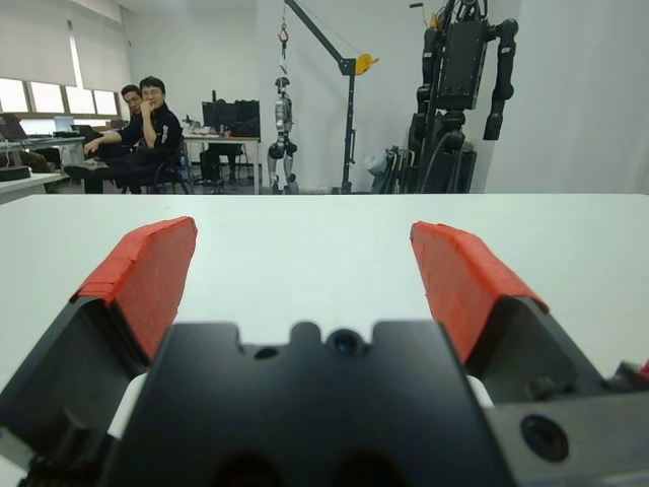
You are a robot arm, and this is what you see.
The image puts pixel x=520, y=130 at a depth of nine feet.
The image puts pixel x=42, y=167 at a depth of eight feet.
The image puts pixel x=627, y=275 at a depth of one foot.
